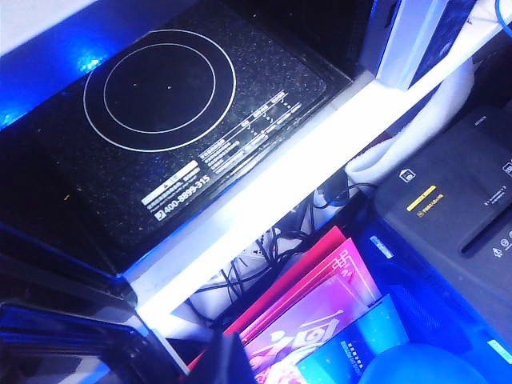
left/right shift for the cooktop at (159, 120): Left by 0.098 m
the cooktop at (159, 120) depth estimate: 0.367 m
